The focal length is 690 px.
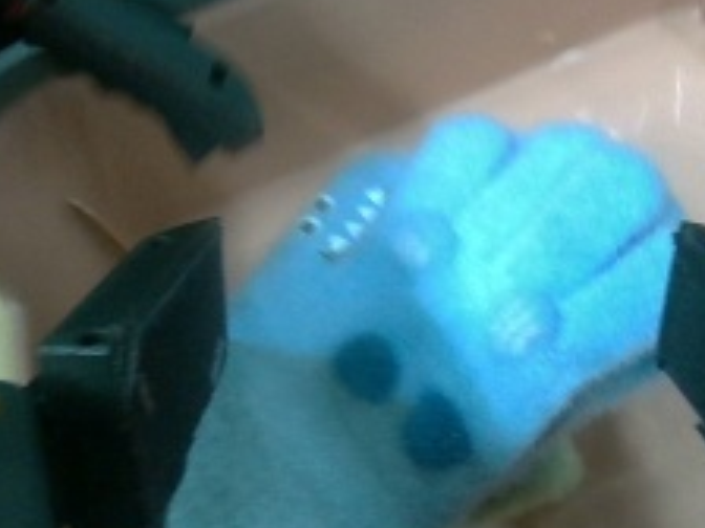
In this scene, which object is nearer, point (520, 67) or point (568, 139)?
point (568, 139)

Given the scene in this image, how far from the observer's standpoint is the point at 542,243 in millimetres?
137

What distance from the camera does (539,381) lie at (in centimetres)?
12.6

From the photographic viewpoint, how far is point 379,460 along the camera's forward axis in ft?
0.422

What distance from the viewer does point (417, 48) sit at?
0.227m

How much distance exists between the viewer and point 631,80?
23.8 cm

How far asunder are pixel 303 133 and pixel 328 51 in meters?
0.033

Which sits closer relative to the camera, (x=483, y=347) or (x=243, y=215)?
(x=483, y=347)

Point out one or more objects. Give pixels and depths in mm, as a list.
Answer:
- glove [467, 319]: 135 mm

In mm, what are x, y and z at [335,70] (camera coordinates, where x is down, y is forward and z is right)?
(-64, 225, -6)

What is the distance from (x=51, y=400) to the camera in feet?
0.230

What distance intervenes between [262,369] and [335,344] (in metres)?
0.016

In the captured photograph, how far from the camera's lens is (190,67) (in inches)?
4.56

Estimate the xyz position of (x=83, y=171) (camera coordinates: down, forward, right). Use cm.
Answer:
(-3.0, 22.4, -8.7)

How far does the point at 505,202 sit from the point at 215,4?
0.108 meters

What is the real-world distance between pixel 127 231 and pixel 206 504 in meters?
0.140

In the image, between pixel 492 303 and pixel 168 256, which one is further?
pixel 492 303

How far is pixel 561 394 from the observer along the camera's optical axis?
0.125 metres
